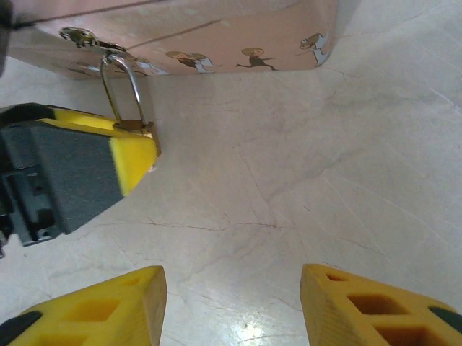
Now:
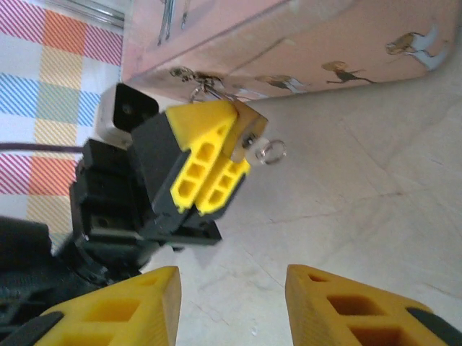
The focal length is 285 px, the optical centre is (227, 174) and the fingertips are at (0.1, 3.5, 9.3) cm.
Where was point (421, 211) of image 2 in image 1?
[288, 244]
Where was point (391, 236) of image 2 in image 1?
[261, 259]
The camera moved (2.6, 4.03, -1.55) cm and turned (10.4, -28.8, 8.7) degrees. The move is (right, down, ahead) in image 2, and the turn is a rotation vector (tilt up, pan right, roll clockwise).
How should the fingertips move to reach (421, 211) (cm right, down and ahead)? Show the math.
Same point in image 1: (288, 244)
Lens distortion: small
Without the rotation = (288, 244) rotated by (-10.4, 28.8, -8.7) degrees = (508, 308)
Shift in y = 308 - 211 = 97 px
Pixels from centre = 308 - 174 = 134 px
Depth = (focal length · move down - pixels from centre · move ahead) / shift = (285 · 4.03 - 134 · (-1.55)) / 97 = (1148.55 - (-207.7)) / 97 = 1356.25 / 97 = 14.0 cm
Right of the camera ≈ 9.7 cm
Down from the camera ≈ 1.9 cm
From the fingertips = (right, down, depth) - fingertips = (9.7, 1.9, 14.0) - (0.1, 3.5, 9.3) = (9.6, -1.6, 4.7) cm
Between the fingers? no
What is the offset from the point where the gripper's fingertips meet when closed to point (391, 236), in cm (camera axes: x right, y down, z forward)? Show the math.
Same point in image 1: (261, 259)
Lens distortion: small
Without the rotation = (261, 259) rotated by (-10.4, 28.8, -8.7) degrees = (466, 328)
Shift in y = 328 - 236 = 92 px
Pixels from centre = 328 - 174 = 154 px
Depth = (focal length · move down - pixels from centre · move ahead) / shift = (285 · 4.03 - 154 · (-1.55)) / 92 = (1148.55 - (-238.7)) / 92 = 1387.25 / 92 = 15.1 cm
Right of the camera ≈ 8.8 cm
Down from the camera ≈ 3.4 cm
From the fingertips = (right, down, depth) - fingertips = (8.8, 3.4, 15.1) - (0.1, 3.5, 9.3) = (8.7, -0.1, 5.8) cm
Between the fingers? no
